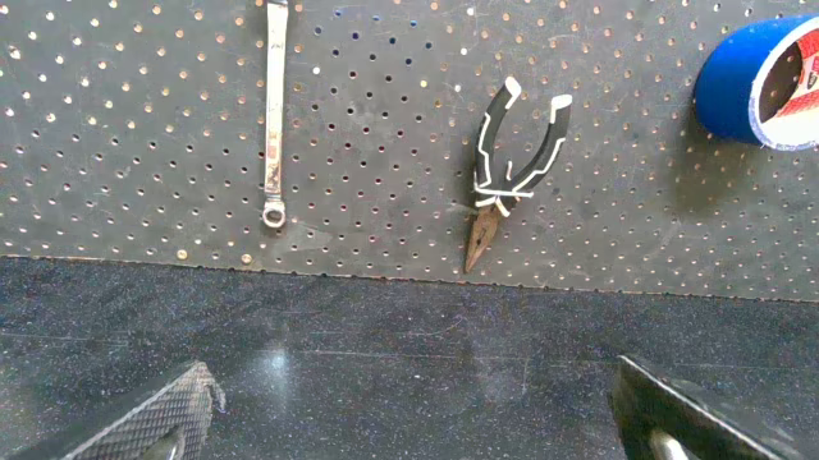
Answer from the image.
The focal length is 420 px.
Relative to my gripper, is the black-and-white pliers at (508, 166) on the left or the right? right
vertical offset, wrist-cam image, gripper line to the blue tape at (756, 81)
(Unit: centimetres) up 4.1
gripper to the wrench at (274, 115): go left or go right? left
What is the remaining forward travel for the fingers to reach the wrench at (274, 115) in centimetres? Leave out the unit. 22.7
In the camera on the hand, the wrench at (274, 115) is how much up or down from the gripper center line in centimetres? up 1.6
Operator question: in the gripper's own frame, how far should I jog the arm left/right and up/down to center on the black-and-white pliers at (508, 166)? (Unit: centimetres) right 7.0; down 2.9
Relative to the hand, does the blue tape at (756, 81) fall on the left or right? right
